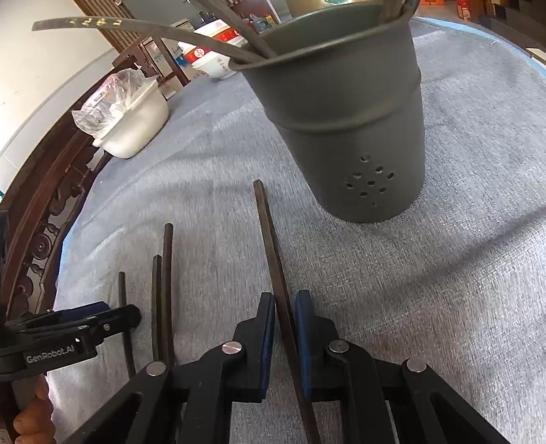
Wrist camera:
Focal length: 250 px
The dark chopstick at (275, 255) is how far from the camera? -> about 14.5 centimeters
What's the depth to the grey holder at (344, 118)? -> about 7.9 centimeters
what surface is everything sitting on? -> a grey cloth-covered table
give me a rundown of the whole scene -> A grey holder with small holes near its base stands on a grey cloth, with long utensils sticking out of the top. Several dark sticks lie on the cloth, and the black gripper jaws are on either side of one of them. Further back there's a white container with clear plastic in it, some dark carved wood, and part of a hand shows at the lower left.
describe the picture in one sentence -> A black gripper is lined up over a dark stick on a grey cloth, next to a grey holder with utensils in it and a few more dark sticks to the left.
